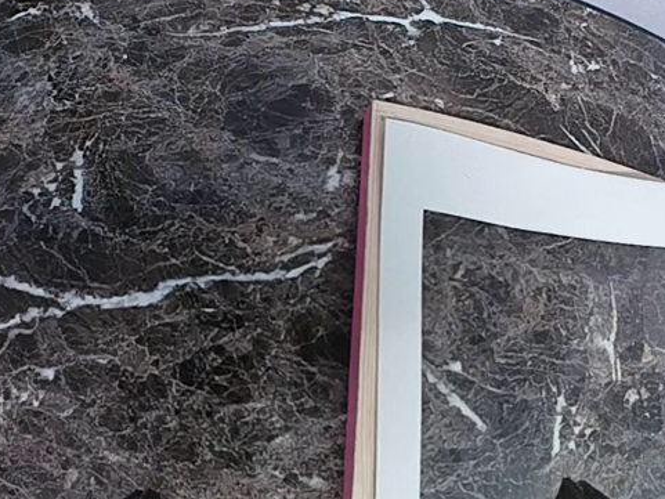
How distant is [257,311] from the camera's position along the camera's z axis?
243 millimetres

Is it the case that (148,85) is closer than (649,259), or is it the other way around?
(148,85)

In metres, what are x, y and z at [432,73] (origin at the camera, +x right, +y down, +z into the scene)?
(0.069, -0.124, 0.314)

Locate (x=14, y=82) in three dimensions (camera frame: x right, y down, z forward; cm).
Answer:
(-20.9, -11.1, 25.1)

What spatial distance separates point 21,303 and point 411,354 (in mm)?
215

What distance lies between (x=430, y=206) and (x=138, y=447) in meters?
0.211

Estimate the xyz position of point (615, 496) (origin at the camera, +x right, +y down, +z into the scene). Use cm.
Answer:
(19.1, 16.6, 25.0)

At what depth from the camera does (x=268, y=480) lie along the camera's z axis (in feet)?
0.715

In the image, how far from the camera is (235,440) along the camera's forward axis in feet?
0.725

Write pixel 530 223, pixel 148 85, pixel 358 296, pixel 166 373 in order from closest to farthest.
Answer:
pixel 166 373 → pixel 358 296 → pixel 148 85 → pixel 530 223

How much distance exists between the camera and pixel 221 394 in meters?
0.227

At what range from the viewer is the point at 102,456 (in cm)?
20.4

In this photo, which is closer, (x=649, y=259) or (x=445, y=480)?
(x=445, y=480)

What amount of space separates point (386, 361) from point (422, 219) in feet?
0.287

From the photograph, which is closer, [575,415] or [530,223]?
[575,415]

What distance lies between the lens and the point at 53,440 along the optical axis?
201mm

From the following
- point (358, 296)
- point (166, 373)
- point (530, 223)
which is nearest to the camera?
point (166, 373)

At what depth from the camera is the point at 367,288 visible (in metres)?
0.246

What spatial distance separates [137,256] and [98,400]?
78mm

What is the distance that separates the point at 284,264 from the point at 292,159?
0.063 meters

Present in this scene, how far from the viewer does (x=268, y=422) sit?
8.93 inches

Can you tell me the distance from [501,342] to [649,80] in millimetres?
332

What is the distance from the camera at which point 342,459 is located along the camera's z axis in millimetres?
229
